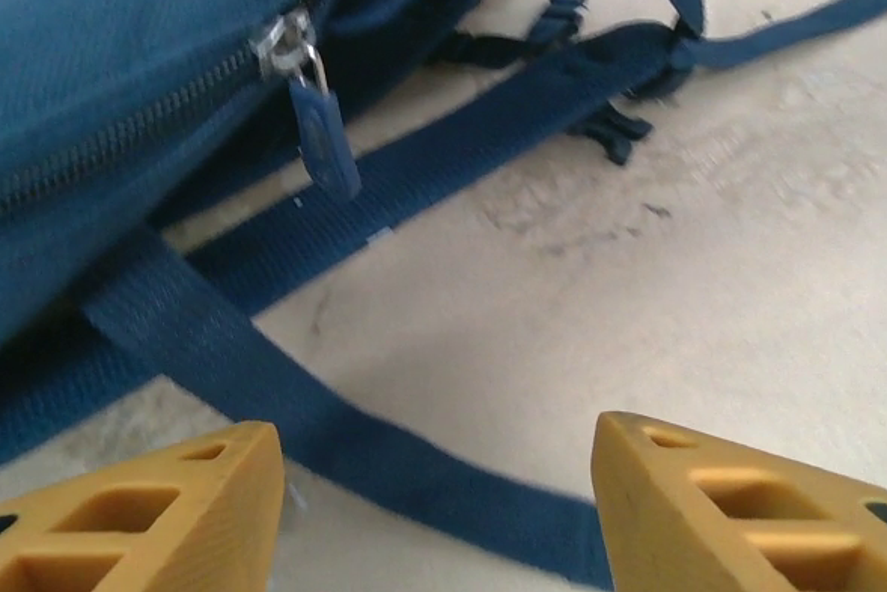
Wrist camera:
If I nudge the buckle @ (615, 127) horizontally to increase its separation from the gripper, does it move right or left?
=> right
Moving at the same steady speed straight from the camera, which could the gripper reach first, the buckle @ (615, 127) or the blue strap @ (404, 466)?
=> the blue strap
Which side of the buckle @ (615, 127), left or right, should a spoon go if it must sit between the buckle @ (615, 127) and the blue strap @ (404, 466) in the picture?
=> left
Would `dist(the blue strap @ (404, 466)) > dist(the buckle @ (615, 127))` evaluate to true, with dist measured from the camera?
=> no
